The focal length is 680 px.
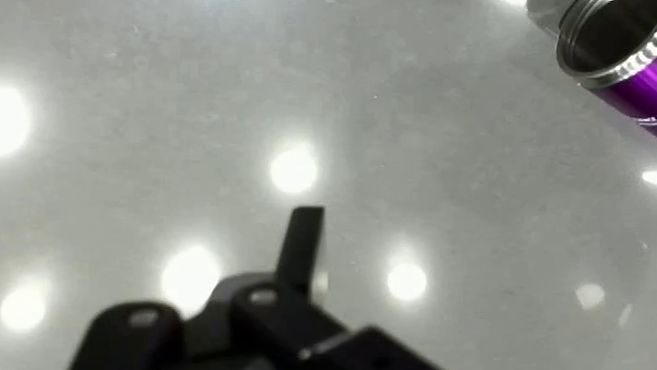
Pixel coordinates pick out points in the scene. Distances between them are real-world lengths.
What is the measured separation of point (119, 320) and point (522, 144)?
0.426 metres

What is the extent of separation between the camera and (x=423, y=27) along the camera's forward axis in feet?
1.445

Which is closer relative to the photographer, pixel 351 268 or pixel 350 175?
pixel 350 175

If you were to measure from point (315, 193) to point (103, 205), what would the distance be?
0.534 ft

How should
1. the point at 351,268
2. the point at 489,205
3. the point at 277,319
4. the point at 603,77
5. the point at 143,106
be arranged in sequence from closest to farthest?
the point at 277,319
the point at 603,77
the point at 143,106
the point at 489,205
the point at 351,268

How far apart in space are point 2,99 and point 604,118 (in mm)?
423

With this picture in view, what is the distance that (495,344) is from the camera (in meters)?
0.625

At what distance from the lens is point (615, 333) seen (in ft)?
2.011

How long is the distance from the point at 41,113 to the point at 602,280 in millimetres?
464

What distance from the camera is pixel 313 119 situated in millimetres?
486

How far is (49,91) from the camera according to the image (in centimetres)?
47.9

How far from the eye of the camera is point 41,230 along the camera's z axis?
554 millimetres

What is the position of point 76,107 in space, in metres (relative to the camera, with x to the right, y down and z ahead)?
(-0.174, -0.054, 0.486)

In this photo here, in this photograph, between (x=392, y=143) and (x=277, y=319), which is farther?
(x=392, y=143)

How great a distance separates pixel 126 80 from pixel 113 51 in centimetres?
2.2

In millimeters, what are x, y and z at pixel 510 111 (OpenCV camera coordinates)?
(131, -53, 476)

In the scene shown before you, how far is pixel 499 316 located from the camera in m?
0.602

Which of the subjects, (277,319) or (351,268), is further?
(351,268)

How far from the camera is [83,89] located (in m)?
0.477

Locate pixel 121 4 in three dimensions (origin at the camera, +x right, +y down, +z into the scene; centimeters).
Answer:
(-13.0, -11.5, 43.9)

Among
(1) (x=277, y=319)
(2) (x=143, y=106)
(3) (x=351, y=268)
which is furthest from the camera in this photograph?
(3) (x=351, y=268)

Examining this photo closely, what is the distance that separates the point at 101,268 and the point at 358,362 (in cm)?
52.3

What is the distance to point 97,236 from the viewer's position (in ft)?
1.826
